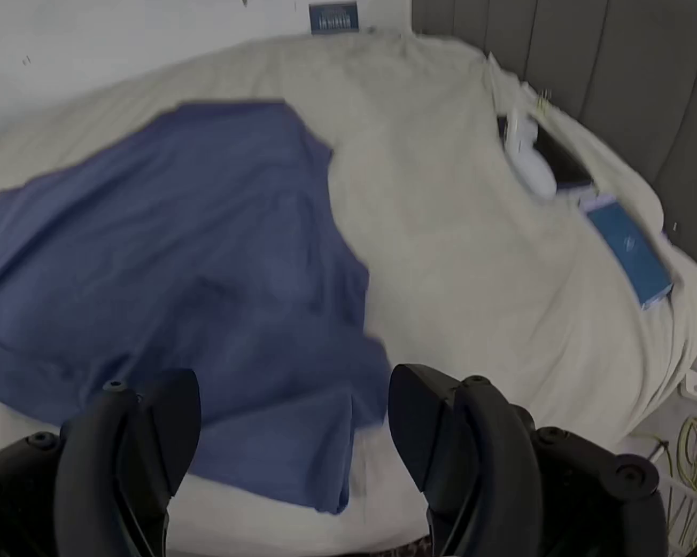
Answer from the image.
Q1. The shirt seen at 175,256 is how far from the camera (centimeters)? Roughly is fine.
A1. around 26 cm

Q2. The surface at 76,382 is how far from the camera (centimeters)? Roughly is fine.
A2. around 18 cm

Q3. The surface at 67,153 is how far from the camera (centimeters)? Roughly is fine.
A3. around 38 cm

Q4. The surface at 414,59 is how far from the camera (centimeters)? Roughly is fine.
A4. around 54 cm

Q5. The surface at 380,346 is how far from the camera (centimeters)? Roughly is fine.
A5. around 22 cm

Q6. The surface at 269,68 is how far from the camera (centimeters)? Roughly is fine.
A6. around 55 cm

